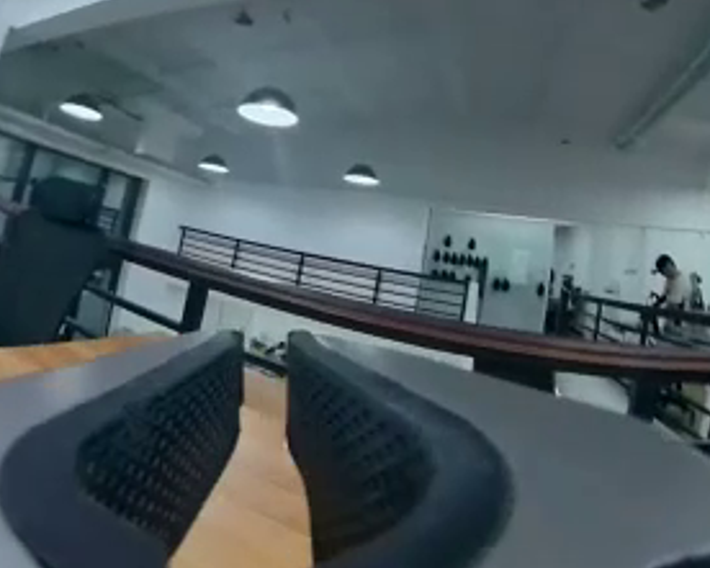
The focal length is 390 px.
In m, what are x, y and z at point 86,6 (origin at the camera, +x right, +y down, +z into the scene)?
(-1.746, -1.742, 1.716)

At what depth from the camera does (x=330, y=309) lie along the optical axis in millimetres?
1162

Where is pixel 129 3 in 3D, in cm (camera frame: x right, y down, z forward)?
(-136.3, -167.6, 171.3)

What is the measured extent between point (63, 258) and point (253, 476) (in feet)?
3.730

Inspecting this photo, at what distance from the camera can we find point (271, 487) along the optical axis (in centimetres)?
61.5

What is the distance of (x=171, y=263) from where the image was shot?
4.386ft

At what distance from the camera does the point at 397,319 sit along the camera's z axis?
3.698 ft

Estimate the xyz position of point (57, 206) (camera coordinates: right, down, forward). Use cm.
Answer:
(-115.4, -23.1, 125.0)

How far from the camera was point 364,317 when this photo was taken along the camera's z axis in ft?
3.745

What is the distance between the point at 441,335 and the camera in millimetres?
1097

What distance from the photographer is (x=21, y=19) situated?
1.938m

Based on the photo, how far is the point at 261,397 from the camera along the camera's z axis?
957 millimetres

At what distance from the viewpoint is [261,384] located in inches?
41.17
